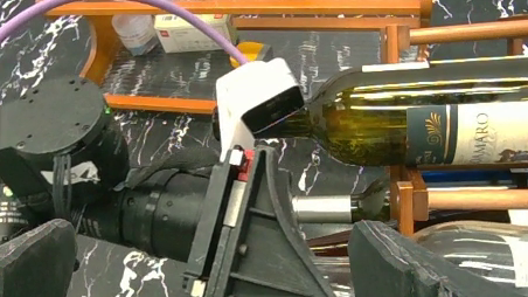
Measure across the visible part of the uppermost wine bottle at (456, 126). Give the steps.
Real span ≈ 6.9 cm
Endpoints: (453, 62), (458, 164)
Span in the image = √((458 - 453)² + (164 - 62)²) = 102 px
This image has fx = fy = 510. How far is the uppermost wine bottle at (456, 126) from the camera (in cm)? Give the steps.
Depth = focal length × real span / span in the image = 510 × 6.9 / 102 = 34.5 cm
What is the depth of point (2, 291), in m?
0.10
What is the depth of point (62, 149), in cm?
26.1
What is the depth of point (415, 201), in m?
0.32
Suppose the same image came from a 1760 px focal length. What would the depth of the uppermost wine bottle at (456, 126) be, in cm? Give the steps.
Depth = focal length × real span / span in the image = 1760 × 6.9 / 102 = 119.1 cm
